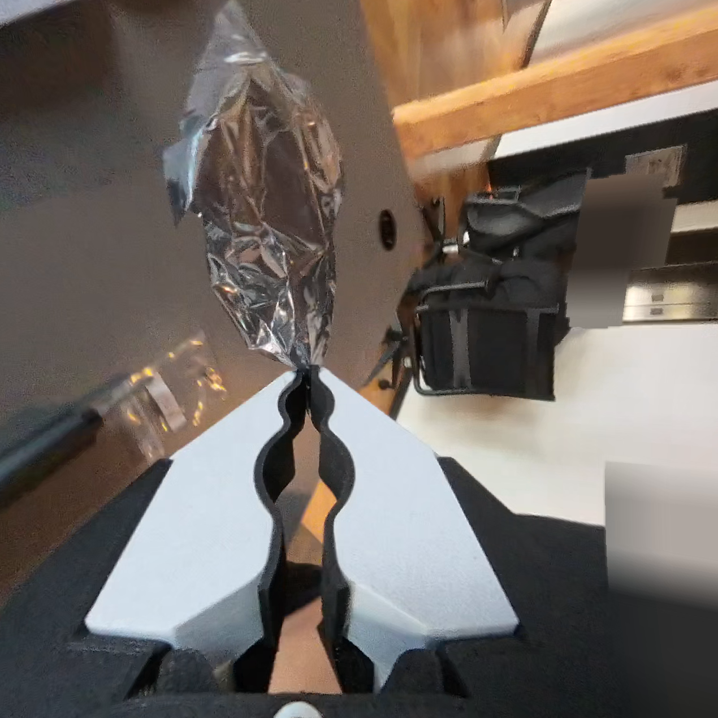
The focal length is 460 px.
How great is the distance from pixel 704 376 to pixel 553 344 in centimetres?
123.0

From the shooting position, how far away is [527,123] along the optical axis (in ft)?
7.278

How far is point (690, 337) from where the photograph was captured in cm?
268.4

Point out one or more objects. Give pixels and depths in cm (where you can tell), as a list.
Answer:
- black bag (492, 306): 197.8 cm
- crumpled silver foil bag (265, 200): 12.5 cm
- clear bag (174, 388)

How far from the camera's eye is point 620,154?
162.98 inches

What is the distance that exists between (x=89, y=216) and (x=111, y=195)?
1.6 centimetres

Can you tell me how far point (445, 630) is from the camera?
6.1 cm

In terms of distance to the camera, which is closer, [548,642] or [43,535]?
[548,642]

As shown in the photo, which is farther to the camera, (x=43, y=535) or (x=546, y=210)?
(x=546, y=210)

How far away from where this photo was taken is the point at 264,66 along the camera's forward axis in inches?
5.55

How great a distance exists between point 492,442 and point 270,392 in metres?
2.655

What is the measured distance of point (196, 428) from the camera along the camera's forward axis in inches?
9.03

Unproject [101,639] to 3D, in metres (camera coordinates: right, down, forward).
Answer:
(-0.036, 0.039, 0.056)

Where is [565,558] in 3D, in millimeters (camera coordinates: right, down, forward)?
(142, 141, 318)

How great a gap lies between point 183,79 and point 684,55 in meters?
2.264

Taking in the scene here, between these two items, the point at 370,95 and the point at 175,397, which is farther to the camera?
the point at 370,95

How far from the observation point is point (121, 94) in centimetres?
20.0

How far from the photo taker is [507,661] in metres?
0.058
